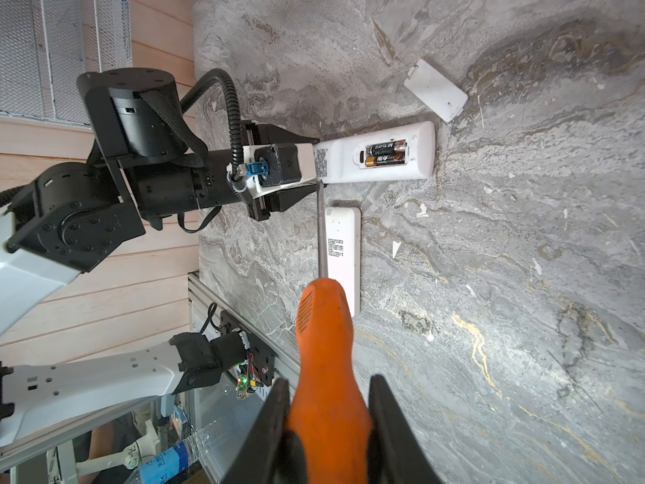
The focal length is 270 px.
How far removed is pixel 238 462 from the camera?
2.43 inches

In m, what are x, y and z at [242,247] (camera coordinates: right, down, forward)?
(-0.160, 0.009, 0.542)

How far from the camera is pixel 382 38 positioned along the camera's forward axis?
0.926ft

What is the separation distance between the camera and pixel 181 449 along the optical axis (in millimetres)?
747

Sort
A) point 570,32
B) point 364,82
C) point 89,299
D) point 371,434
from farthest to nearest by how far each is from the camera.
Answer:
1. point 89,299
2. point 364,82
3. point 570,32
4. point 371,434

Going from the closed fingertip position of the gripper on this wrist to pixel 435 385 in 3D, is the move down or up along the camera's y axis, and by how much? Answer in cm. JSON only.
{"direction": "down", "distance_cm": 9.3}

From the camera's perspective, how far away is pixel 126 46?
48.6 cm

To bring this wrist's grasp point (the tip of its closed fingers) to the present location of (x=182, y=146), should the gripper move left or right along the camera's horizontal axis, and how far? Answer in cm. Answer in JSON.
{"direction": "left", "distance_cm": 13.0}

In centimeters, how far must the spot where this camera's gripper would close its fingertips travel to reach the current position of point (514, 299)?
20.8

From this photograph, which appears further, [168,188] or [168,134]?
[168,188]

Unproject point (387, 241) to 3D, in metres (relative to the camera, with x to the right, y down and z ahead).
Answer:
(0.074, -0.001, 0.307)

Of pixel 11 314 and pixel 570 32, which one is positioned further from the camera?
pixel 11 314

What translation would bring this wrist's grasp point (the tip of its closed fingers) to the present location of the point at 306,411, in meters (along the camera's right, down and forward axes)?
(-0.004, -0.007, -0.023)

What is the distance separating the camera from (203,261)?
0.686 m

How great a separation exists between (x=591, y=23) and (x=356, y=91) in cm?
19.8

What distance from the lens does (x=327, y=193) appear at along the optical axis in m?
0.363

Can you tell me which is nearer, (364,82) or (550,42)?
(550,42)

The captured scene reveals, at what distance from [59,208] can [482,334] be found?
1.213 ft

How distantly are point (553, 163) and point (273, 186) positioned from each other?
21.9 centimetres

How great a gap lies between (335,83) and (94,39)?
0.495 meters

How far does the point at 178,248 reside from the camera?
2.432 ft

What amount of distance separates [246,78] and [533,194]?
457 millimetres

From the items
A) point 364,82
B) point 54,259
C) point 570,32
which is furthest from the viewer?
point 364,82

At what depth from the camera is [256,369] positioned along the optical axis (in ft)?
1.741

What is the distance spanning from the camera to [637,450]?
0.613ft

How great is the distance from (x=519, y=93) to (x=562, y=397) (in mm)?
226

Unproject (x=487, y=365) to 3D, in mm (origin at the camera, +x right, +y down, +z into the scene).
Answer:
(151, 106, 247)
